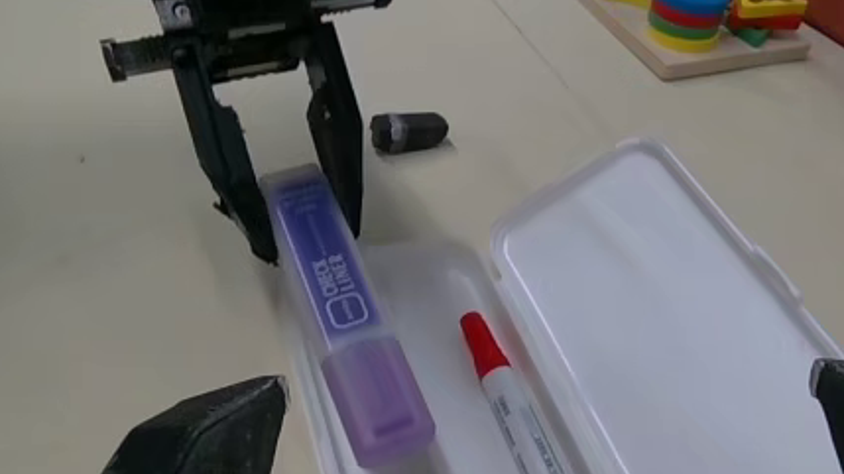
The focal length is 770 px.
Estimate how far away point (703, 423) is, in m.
0.274
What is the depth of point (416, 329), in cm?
32.5
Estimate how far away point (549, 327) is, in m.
0.321
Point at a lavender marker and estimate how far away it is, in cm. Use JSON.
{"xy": [374, 388], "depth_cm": 25.7}
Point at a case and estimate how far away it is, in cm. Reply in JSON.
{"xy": [662, 343], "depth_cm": 29.5}
